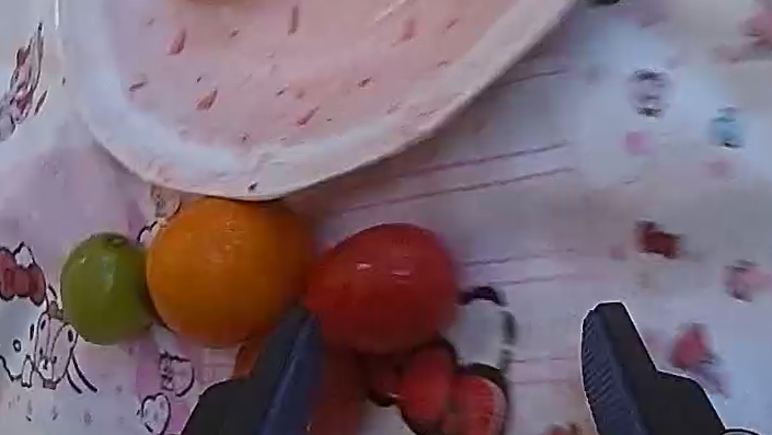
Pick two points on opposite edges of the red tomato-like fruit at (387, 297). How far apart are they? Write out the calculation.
Physical size: about 2.8 cm
Endpoints: (353, 235), (414, 346)
Size in pixels = sqrt((414 - 353)^2 + (346 - 235)^2) = 127 px
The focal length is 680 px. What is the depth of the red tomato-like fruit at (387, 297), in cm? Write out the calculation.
Depth = focal length * physical size / size in pixels = 680 * 2.8 / 127 = 15.0 cm
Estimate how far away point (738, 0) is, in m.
0.127
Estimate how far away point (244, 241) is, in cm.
15.0
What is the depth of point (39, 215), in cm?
20.4
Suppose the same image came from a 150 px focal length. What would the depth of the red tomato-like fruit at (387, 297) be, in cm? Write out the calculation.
Depth = focal length * physical size / size in pixels = 150 * 2.8 / 127 = 3.3 cm
